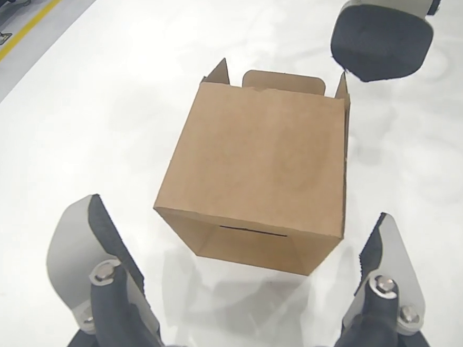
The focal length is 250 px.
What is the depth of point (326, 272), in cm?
17.3
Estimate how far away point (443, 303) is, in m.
0.162
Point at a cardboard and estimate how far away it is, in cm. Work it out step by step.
Position in the image: (254, 188)
Endpoints: (172, 155), (345, 177)
Apparent size = √((345 − 172)² + (177 − 155)²) = 174 px
True size ≈ 7.7 cm
Distance from the camera = focal length × true size ÷ apparent size = 250 × 7.7 ÷ 174 = 11.1 cm
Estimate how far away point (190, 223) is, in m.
0.118
